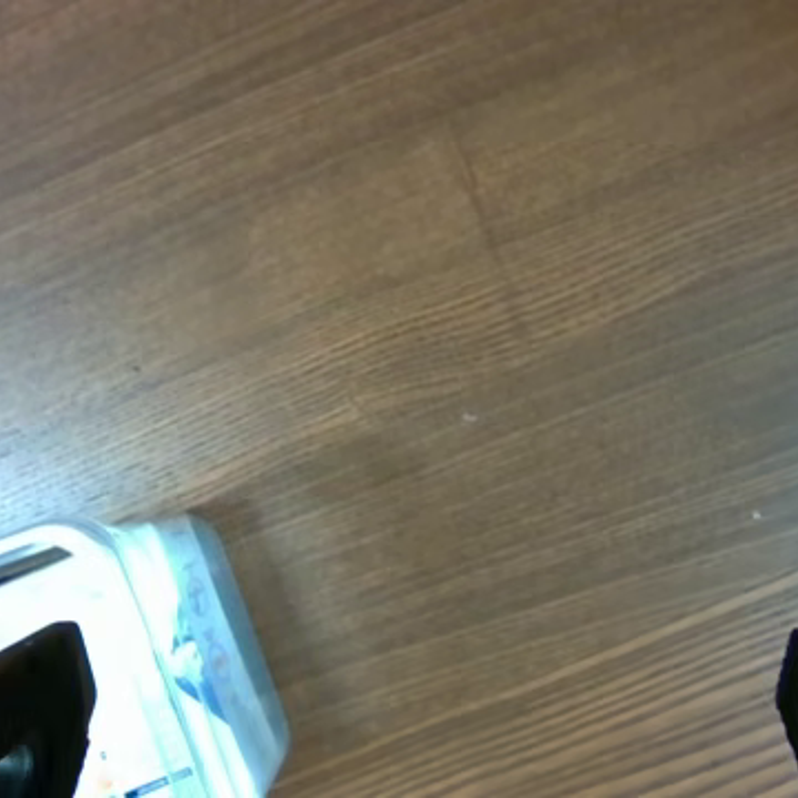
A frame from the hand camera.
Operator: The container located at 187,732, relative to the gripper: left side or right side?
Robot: For the container located at 187,732, it's left.
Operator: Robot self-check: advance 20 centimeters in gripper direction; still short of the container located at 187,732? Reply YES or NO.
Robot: NO
